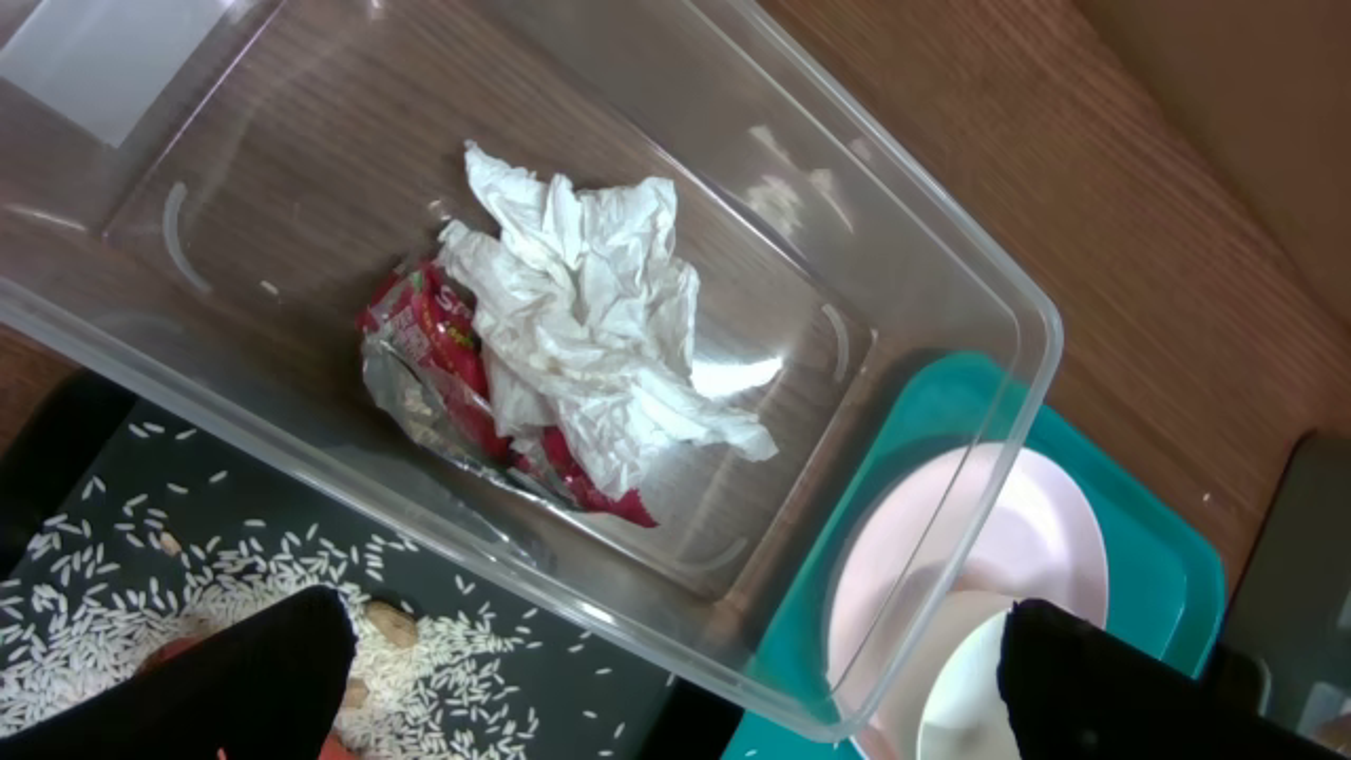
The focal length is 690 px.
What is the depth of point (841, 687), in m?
0.251
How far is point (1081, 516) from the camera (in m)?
0.393
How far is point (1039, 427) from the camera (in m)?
0.396
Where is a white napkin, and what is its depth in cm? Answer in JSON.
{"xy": [583, 288], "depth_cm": 26.6}
